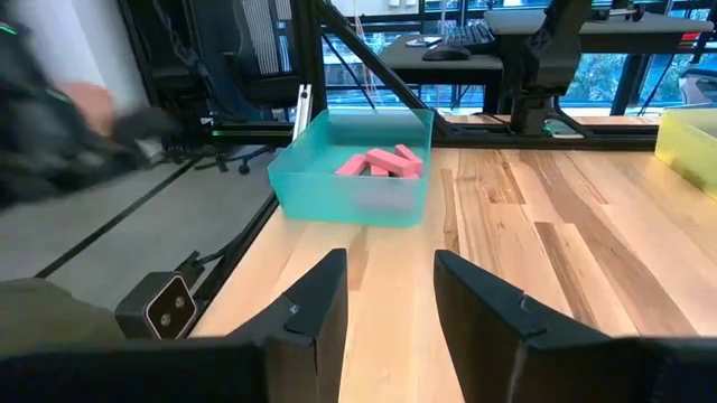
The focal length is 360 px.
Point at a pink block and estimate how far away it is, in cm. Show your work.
Location: (379, 157)
Opposite edges: (368, 153), (415, 172)
Size in the image = sqrt((415 - 368)**2 + (172 - 153)**2) = 51 px
Real size ~ 7.5 cm
Distance = focal length * real size / size in the image = 360 * 7.5 / 51 = 52.9 cm
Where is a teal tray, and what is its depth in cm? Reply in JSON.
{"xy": [322, 196], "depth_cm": 41.7}
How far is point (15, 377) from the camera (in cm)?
3.5
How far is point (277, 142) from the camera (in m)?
0.67
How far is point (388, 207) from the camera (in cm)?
40.9
